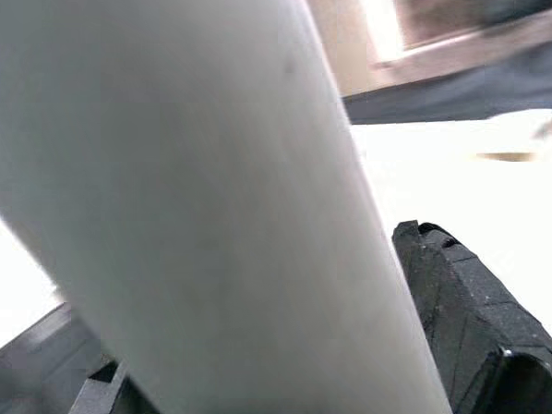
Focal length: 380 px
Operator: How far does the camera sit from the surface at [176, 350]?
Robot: 2.4 inches
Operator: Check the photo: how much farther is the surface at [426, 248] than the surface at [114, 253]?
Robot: 1.1 inches
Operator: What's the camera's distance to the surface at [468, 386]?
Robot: 2.5 inches
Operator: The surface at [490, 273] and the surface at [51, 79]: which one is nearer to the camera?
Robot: the surface at [51, 79]
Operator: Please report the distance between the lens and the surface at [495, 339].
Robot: 2.3 inches
